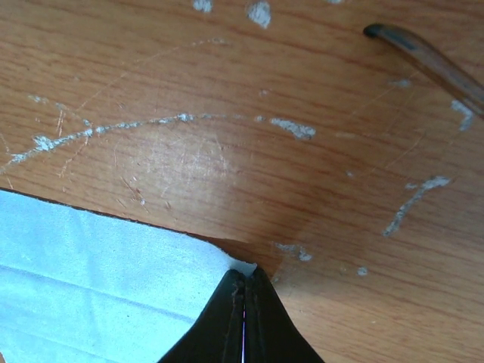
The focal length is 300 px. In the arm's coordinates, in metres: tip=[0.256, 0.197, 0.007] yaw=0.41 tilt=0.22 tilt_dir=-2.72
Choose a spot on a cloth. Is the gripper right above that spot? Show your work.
Cloth: pixel (100, 289)
Going straight down, the gripper lands at: (246, 279)
Offset right in the picture ≈ -0.060 m
Offset up in the picture ≈ -0.017 m
Picture right, in the arm's axes = (cos(yaw), sin(yaw)) = (cos(0.41), sin(0.41)) = (0.917, 0.399)
Picture up, in the arm's axes = (-sin(yaw), cos(yaw)) = (-0.399, 0.917)
Move = offset right * picture right + offset up * picture up = -0.060 * (0.917, 0.399) + (-0.017) * (-0.399, 0.917) = (-0.048, -0.040) m
New position = tip + move = (0.256, 0.197) + (-0.048, -0.040) = (0.208, 0.157) m
Distance to move = sqrt((-0.048)^2 + (-0.040)^2) = 0.062 m
Lined up (within 0.02 m)? 0.062 >= 0.02, so no
